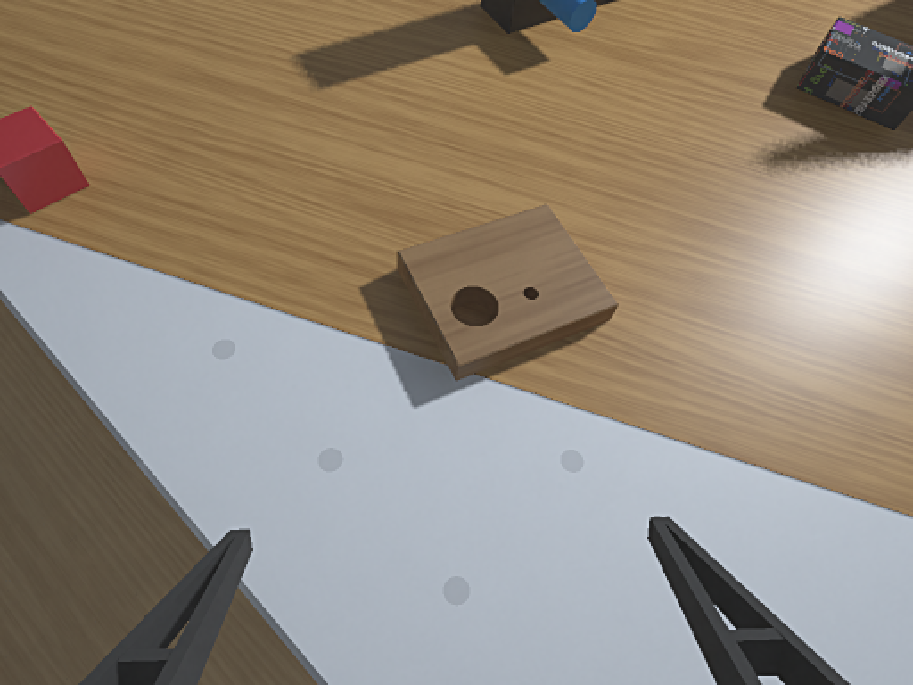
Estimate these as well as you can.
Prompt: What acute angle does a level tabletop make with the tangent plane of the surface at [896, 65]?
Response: About 0°

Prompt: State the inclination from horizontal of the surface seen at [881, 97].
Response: About 90°

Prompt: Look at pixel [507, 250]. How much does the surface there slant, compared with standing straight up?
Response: About 90°

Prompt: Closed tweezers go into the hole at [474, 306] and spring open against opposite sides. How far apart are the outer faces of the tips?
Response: About 0.017 m

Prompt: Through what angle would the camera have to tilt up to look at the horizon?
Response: About 60°

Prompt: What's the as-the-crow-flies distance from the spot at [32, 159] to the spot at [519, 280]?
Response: About 0.181 m

